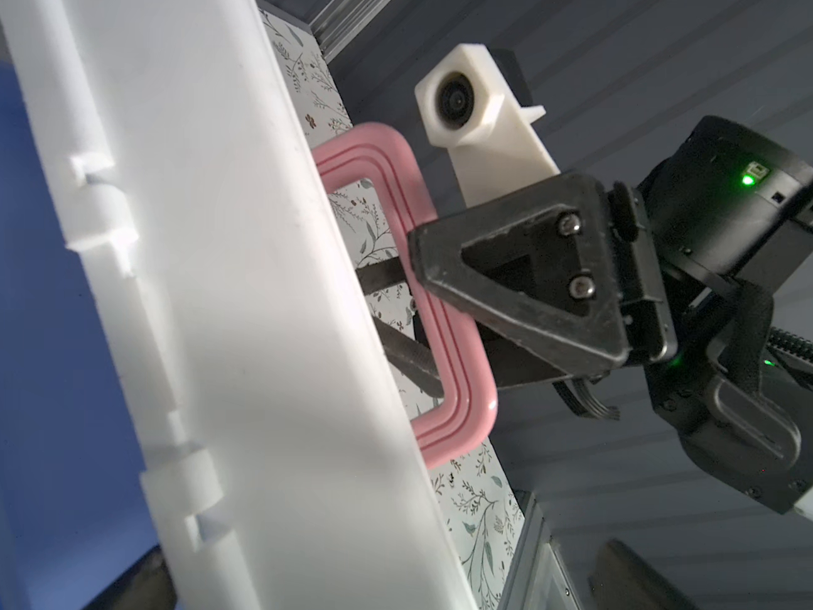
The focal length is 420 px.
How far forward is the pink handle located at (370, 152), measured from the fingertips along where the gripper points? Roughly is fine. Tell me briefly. About 9 centimeters, forward only.
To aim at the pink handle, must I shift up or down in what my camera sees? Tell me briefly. I'd say up.
